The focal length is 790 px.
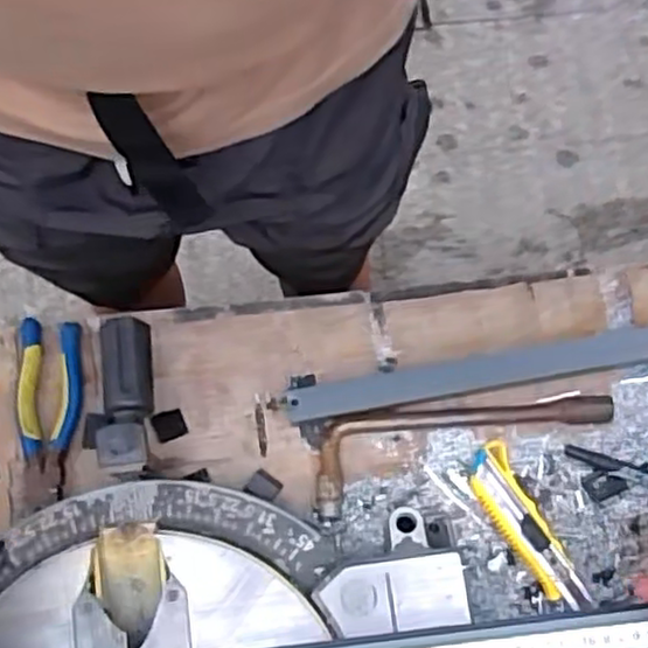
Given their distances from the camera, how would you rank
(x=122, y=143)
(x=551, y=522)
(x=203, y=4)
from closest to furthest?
(x=203, y=4)
(x=122, y=143)
(x=551, y=522)

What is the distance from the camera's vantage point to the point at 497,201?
1.500 meters

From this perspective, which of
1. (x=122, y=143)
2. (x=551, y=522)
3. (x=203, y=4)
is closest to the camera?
(x=203, y=4)

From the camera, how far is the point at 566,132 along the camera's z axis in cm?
159.6

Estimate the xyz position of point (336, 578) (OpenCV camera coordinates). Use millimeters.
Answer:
(9, 182, 541)

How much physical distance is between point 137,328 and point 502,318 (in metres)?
0.306

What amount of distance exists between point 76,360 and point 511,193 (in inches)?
42.03

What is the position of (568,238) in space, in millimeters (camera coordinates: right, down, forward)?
(454, -149, 1487)

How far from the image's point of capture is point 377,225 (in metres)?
0.855

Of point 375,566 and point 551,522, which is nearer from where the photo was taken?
point 375,566

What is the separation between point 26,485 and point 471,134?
1.144m

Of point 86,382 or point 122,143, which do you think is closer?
point 122,143

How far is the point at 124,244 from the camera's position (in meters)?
0.889

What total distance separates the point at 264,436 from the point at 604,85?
1247mm

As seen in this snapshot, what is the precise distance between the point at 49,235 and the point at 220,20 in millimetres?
398

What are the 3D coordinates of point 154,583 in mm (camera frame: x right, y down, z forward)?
(-124, 192, 567)

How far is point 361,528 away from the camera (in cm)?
62.4

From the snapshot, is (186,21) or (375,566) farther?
(375,566)

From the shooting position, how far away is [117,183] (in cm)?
67.6

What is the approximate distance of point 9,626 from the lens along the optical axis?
0.533 meters

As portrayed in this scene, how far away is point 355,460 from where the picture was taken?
0.646 meters

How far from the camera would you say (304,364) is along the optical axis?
2.233ft

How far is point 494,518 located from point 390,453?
0.332ft
